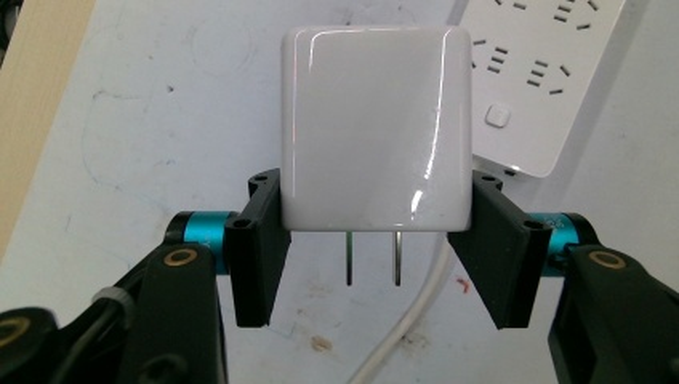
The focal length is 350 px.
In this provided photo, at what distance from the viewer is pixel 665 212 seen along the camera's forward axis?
0.225 metres

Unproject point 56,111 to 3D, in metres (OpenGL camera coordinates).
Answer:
(-0.241, 0.069, -0.295)

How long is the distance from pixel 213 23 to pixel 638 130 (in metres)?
0.317

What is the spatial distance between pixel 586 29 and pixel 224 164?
259 millimetres

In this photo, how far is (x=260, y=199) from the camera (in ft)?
0.300

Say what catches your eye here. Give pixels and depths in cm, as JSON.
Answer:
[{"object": "white square plug adapter", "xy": [373, 127], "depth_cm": 9.3}, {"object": "power strip", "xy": [543, 72], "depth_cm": 21.1}]

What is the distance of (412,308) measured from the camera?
24.3cm

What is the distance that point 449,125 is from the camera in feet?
0.301

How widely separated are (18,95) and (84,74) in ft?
0.223

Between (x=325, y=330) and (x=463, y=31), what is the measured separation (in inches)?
8.79

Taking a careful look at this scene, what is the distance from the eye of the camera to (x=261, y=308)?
0.083 metres

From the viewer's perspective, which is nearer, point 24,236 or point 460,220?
point 460,220

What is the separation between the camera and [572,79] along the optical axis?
0.209 metres

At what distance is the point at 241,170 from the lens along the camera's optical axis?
0.268m

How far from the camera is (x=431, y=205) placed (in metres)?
0.095

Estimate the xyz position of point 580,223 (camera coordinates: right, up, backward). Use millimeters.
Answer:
(59, -8, -84)

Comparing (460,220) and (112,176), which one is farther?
(112,176)

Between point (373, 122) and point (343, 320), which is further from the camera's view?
point (343, 320)
